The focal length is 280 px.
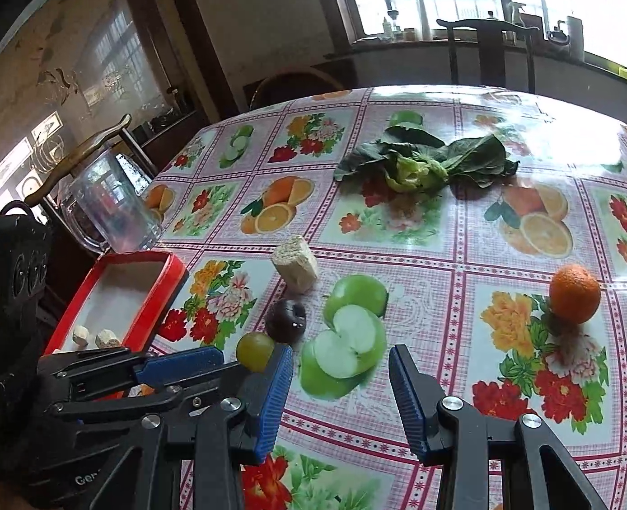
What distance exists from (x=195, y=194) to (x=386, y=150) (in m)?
0.281

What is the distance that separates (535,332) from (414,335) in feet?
0.249

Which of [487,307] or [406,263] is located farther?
[406,263]

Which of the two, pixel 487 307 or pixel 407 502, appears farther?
pixel 487 307

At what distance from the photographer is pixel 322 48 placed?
125.7 cm

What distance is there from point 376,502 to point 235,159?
415mm

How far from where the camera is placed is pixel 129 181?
306 mm

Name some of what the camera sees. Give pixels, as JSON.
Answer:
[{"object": "clear jug", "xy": [106, 208]}]

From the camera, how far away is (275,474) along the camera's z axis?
11.2cm

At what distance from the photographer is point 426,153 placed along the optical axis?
9.70 inches

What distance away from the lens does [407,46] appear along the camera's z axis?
1.037 metres

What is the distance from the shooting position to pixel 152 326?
0.210 metres

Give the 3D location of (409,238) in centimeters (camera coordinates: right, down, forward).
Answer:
(7.2, -1.3, 20.1)

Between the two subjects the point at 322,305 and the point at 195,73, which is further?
the point at 195,73

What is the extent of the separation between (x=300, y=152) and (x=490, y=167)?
221 mm

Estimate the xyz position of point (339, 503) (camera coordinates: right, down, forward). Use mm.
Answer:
(9, 118, 93)

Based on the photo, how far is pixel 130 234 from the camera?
32.2 centimetres

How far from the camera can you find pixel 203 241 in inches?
11.64
